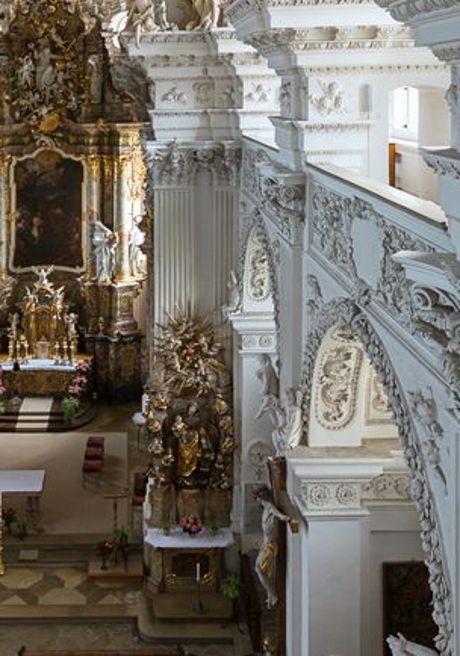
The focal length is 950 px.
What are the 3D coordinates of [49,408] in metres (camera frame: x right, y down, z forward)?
(-4.27, 1.86, 22.60)

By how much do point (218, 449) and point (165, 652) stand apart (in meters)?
3.27

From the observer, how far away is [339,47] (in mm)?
7914

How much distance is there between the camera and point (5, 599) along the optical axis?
15281 mm

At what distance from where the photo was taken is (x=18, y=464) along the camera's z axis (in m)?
20.0

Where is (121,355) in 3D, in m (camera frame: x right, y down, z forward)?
(-2.70, 0.65, 23.72)

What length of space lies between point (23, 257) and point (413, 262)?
66.4 ft

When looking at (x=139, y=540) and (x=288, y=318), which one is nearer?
(x=288, y=318)

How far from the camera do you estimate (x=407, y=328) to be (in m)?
5.45

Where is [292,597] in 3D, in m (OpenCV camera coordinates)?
(0.55, 2.45, 9.39)

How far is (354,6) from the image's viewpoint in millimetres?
7749

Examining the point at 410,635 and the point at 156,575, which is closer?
the point at 410,635

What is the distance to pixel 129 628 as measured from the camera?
48.5 feet

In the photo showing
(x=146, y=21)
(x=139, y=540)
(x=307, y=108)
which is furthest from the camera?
(x=139, y=540)

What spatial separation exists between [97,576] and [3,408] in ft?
24.4

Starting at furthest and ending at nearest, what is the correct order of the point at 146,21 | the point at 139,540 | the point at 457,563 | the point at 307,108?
the point at 139,540
the point at 146,21
the point at 307,108
the point at 457,563

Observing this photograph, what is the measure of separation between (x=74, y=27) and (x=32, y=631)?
1422cm

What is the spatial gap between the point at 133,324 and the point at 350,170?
52.5 ft

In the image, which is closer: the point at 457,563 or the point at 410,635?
the point at 457,563

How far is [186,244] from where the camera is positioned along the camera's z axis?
49.4ft

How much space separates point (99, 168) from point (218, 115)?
30.7 ft

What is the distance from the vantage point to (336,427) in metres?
8.39

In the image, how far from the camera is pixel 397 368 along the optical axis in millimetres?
5746
